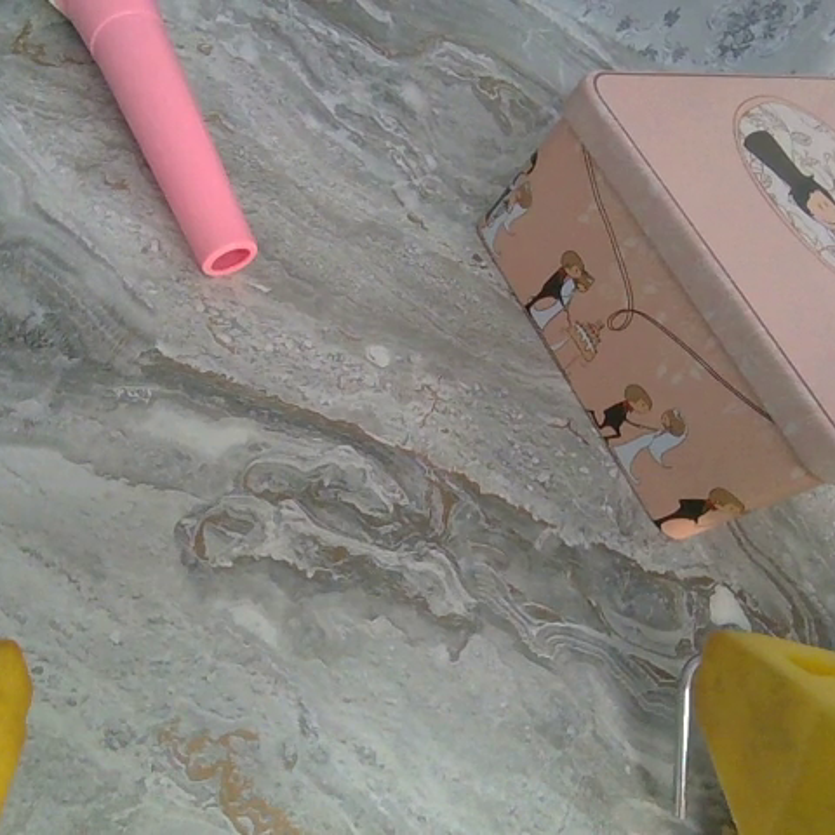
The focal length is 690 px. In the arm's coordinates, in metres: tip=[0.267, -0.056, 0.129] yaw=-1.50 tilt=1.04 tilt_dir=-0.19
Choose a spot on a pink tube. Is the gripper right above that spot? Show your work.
Pink tube: at (176, 140)
Where the gripper would land: (193, 748)
Error right in the image ~ -0.036 m
Error up in the image ~ 0.199 m
Image right, in the arm's axes = (cos(yaw), sin(yaw)) = (cos(-1.50), sin(-1.50)) = (0.071, -0.997)
Image up, in the arm's axes = (-sin(yaw), cos(yaw)) = (0.997, 0.071)
Move = error right * image right + error up * image up = -0.036 * (0.071, -0.997) + 0.199 * (0.997, 0.071) = (0.196, 0.050) m
New position = tip + move = (0.267, -0.056) + (0.196, 0.050) = (0.463, -0.006) m
Distance to move = sqrt(0.196**2 + 0.050**2) = 0.202 m
Lined up (within 0.02 m)? 0.202 >= 0.02, so no
